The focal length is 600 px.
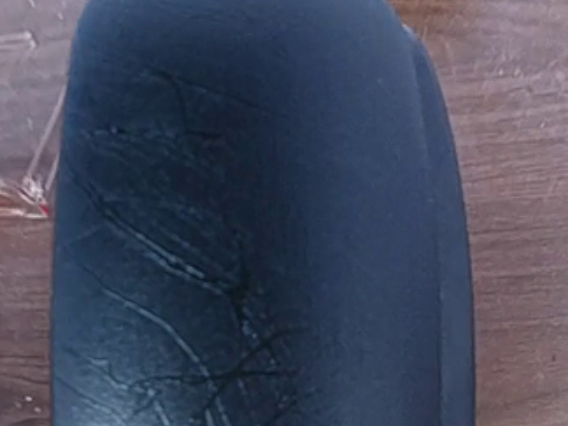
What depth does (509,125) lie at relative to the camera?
0.999 feet

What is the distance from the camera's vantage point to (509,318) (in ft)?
0.862

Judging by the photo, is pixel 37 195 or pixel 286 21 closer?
pixel 286 21

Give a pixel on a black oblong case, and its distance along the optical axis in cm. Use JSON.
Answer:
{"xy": [249, 258], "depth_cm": 8.0}

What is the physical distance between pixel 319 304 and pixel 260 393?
0.57 inches

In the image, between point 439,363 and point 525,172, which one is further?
point 525,172

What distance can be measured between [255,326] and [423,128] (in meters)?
0.043

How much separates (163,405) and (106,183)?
0.032m

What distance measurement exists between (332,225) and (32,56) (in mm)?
339

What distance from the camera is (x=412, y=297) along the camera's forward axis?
85 mm

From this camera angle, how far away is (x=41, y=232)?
0.303m

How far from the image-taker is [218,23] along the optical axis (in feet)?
0.293

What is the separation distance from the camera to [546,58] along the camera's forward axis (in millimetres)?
320

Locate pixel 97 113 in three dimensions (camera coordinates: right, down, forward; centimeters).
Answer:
(-2.8, -1.5, 8.6)

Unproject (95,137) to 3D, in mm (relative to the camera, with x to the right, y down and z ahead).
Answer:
(-28, -11, 85)

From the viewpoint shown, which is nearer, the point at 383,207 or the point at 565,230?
the point at 383,207

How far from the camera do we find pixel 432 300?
86 millimetres

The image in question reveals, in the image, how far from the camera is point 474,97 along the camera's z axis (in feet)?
1.028
